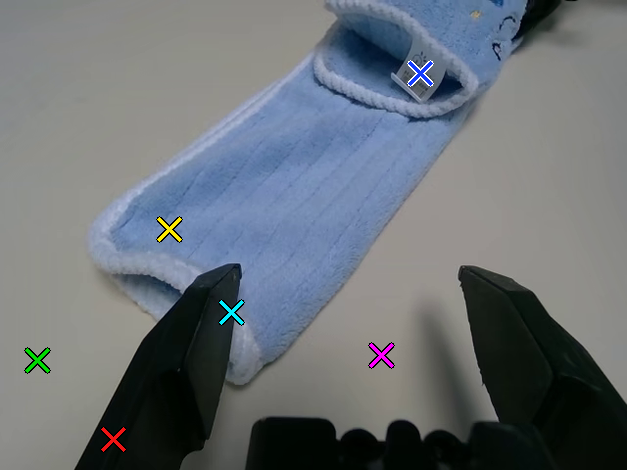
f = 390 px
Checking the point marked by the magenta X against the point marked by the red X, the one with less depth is the point marked by the red X.
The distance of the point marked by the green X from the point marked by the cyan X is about 6.4 cm.
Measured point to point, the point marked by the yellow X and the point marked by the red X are 8.0 cm apart.
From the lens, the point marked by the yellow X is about 12.9 cm away.
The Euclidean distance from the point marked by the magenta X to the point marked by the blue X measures 11.3 cm.
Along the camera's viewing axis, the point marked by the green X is 11.8 cm out.
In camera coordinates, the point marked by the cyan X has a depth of 11.1 cm.
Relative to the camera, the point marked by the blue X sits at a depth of 15.8 cm.
